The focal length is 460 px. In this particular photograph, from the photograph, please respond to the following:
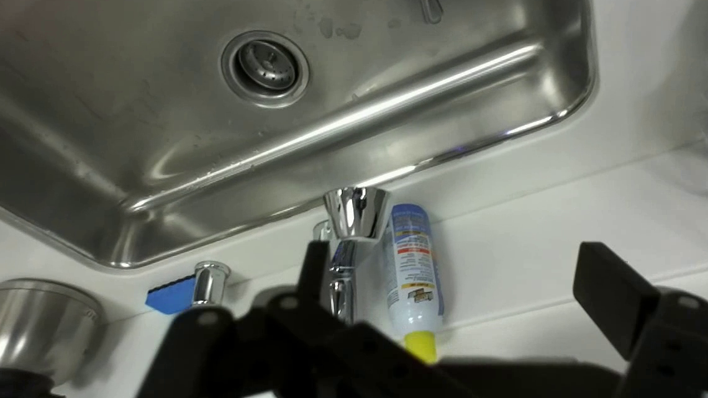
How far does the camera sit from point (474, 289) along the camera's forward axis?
56.6cm

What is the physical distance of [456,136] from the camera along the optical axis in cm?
55.7

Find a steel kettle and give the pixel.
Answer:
(33, 329)

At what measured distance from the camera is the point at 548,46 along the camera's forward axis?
53.8 centimetres

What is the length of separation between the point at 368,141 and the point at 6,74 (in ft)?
1.55

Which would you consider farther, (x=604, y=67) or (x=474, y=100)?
(x=474, y=100)

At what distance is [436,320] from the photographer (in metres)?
0.52

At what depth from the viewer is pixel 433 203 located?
61.1 centimetres

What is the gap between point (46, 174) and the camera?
0.68 meters

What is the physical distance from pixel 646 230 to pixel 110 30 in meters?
0.68

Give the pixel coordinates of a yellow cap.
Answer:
[421, 346]

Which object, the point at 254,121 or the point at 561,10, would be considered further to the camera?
the point at 254,121

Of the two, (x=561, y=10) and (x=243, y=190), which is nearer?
(x=561, y=10)

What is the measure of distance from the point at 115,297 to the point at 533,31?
0.75 metres

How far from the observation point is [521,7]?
1.803 feet

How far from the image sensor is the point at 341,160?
0.62 meters

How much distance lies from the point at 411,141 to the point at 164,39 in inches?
13.06

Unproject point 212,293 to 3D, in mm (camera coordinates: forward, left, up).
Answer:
(690, 212, -142)

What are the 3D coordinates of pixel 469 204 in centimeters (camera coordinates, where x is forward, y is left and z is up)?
(61.3, -15.7, -0.8)
